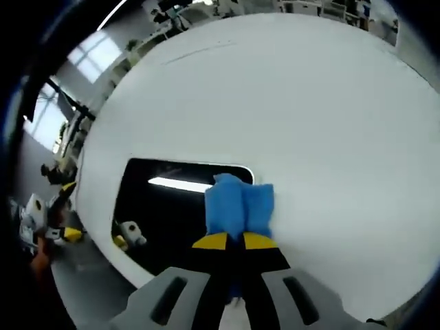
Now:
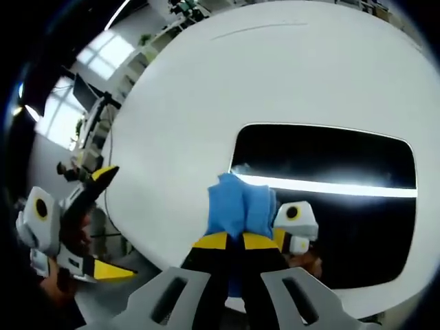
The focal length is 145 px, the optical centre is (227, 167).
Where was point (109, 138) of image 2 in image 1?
[83, 150]
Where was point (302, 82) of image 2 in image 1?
[173, 119]
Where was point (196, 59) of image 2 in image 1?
[137, 92]
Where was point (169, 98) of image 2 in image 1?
[114, 129]
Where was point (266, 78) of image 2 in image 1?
[156, 118]
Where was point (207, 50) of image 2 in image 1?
[147, 82]
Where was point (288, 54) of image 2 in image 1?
[183, 89]
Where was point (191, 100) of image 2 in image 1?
[121, 134]
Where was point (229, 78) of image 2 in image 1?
[141, 117]
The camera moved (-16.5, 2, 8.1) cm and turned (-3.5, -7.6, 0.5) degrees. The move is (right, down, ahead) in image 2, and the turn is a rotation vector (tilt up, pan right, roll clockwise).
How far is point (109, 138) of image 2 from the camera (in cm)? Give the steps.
In image 1: (83, 150)
Lens distortion: too large to triangulate
Estimated depth ≈ 43.4 cm
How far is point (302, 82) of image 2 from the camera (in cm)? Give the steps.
In image 1: (173, 119)
Lens distortion: too large to triangulate
Estimated depth ≈ 15.4 cm
